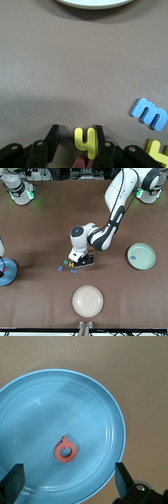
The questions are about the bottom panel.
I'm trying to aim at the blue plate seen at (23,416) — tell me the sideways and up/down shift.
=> 6.6 cm left, 4.3 cm up
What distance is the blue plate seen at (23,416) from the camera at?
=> about 21.0 cm
